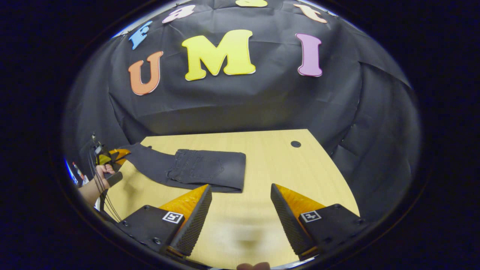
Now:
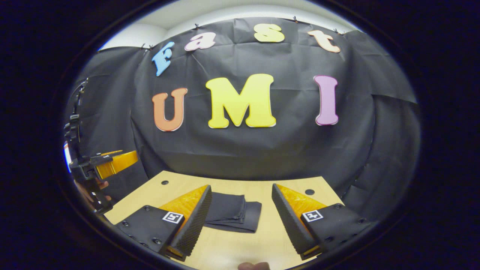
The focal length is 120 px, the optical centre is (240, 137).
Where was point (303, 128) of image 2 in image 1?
[285, 76]
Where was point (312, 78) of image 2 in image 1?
[293, 35]
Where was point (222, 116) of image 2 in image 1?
[198, 67]
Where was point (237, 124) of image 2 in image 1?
[215, 73]
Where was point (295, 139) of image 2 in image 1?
[277, 87]
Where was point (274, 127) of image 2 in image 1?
[254, 74]
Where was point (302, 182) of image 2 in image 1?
[288, 133]
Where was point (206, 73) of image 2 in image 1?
[182, 35]
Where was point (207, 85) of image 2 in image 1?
[183, 44]
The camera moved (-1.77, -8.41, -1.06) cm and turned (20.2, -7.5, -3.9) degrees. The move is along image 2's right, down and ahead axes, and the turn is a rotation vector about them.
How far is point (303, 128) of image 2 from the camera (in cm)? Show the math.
Same point in image 1: (285, 76)
Lens distortion: too large to triangulate
Depth by eye ≈ 57.4 cm
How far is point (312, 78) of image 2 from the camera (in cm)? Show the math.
Same point in image 1: (293, 35)
Lens distortion: too large to triangulate
Depth by eye ≈ 50.0 cm
